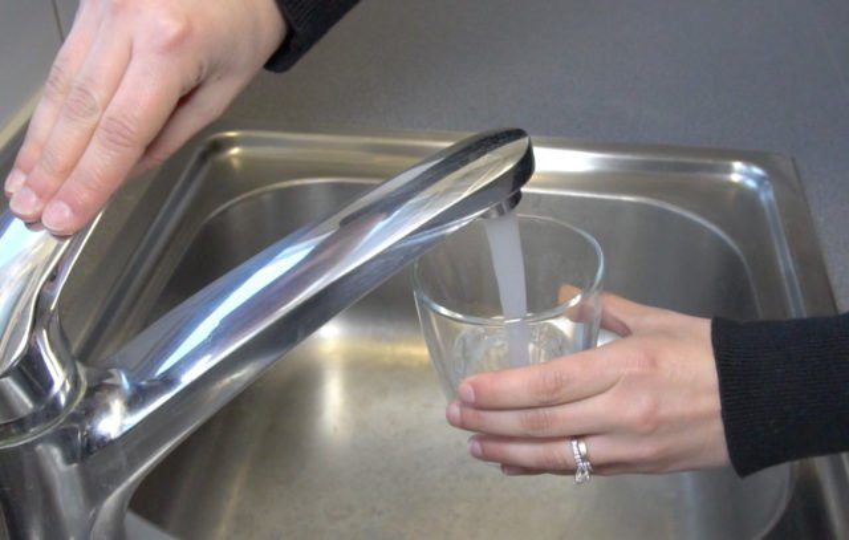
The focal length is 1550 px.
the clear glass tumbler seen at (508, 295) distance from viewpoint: 620 mm
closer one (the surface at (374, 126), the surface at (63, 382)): the surface at (63, 382)
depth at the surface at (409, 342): 831 mm
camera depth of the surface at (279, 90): 874 mm
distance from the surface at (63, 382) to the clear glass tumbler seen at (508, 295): 182 mm
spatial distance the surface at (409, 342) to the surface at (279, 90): 163 mm
